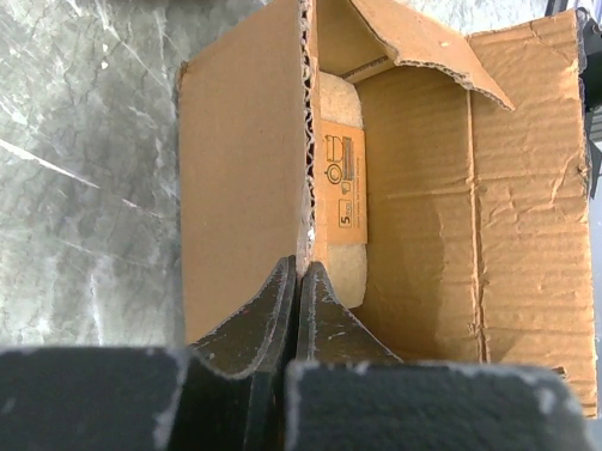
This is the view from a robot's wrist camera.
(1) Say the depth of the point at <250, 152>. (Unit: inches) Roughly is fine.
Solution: 8 inches from the camera.
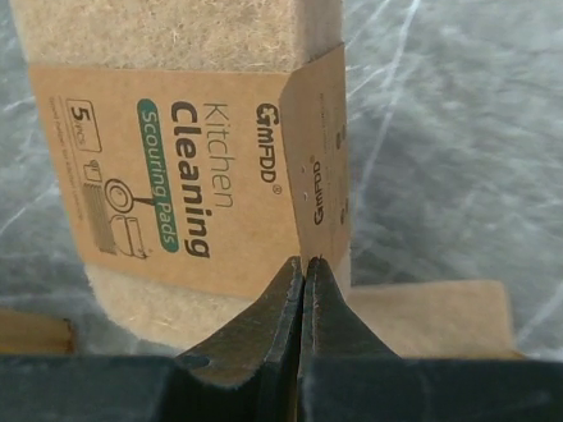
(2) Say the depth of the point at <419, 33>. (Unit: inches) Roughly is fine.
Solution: 12 inches from the camera.
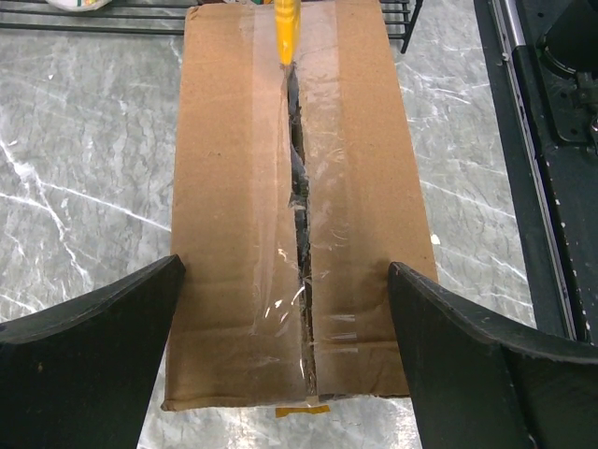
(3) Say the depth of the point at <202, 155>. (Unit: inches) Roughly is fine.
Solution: 7 inches from the camera.
